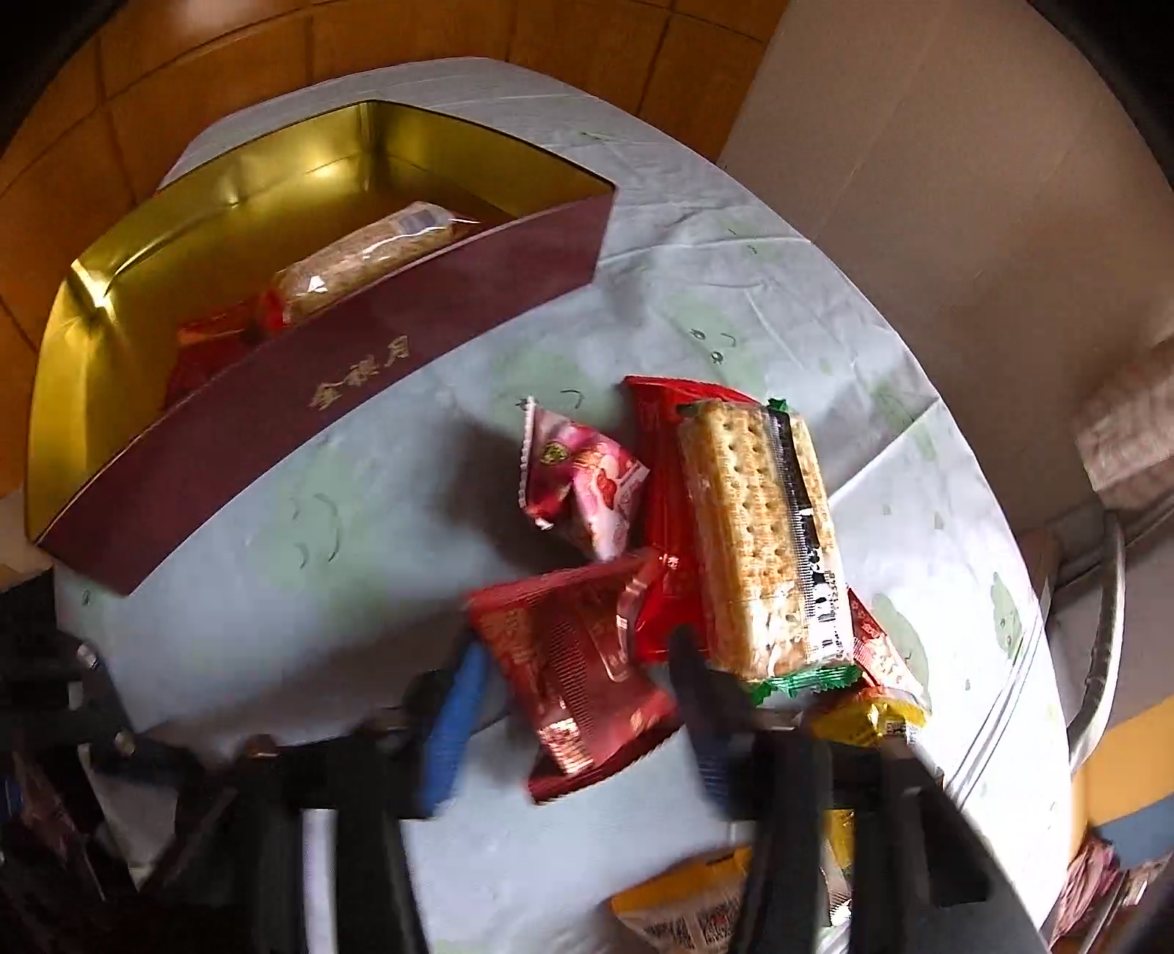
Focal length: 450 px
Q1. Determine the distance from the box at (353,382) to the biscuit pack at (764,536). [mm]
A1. 147 mm

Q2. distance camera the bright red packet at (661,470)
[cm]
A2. 15.4 cm

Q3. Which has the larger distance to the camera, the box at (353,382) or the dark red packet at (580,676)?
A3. the box

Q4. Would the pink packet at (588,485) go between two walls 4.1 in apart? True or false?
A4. true

